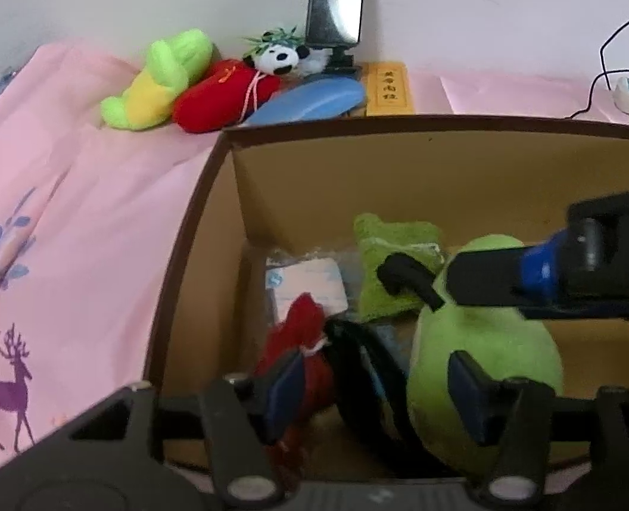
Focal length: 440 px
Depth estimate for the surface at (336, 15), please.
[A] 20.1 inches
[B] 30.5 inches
[A] 20.1 inches
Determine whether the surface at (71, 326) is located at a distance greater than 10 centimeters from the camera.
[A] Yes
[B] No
[A] Yes
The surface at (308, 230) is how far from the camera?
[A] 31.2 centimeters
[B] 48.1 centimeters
[A] 31.2 centimeters
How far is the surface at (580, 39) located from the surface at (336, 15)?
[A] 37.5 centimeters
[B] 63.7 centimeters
[A] 37.5 centimeters
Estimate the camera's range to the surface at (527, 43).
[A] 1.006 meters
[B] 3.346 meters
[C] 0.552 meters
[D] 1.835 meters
[C] 0.552 meters
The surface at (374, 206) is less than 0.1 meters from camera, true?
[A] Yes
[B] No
[B] No
